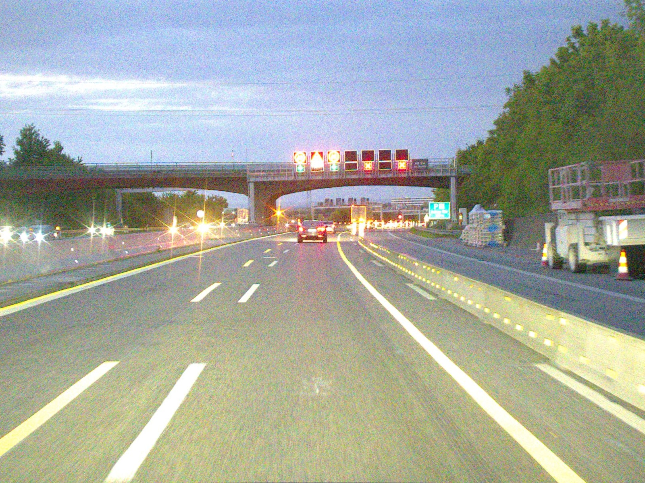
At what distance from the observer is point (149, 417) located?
34.4ft

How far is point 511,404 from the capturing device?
11.4 m

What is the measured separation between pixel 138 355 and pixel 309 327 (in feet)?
14.5

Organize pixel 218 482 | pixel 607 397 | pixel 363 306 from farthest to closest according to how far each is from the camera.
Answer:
1. pixel 363 306
2. pixel 607 397
3. pixel 218 482

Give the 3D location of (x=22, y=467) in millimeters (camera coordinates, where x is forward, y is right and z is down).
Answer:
(8404, -1827, 1373)

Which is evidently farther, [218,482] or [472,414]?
[472,414]

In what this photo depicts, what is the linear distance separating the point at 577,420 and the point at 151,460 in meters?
3.48

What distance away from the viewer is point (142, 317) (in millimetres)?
20845

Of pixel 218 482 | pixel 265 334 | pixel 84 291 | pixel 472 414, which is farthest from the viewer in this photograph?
pixel 84 291

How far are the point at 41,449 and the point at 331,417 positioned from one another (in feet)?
8.06

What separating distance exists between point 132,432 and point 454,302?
598 inches

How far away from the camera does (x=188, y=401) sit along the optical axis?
11515 millimetres

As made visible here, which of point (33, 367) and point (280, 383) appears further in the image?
point (33, 367)

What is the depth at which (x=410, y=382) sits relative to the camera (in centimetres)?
1279

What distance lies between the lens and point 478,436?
381 inches

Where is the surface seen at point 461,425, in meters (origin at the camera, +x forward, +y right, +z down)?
(10.22, 1.03, 1.35)

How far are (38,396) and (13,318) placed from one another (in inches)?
357

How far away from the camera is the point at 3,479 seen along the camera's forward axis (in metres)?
8.02

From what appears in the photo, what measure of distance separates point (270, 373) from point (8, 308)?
402 inches

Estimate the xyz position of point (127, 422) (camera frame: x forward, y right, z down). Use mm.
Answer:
(10236, -1447, 1336)

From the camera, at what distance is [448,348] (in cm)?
1591

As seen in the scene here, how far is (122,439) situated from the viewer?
9514mm

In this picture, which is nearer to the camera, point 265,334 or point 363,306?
point 265,334
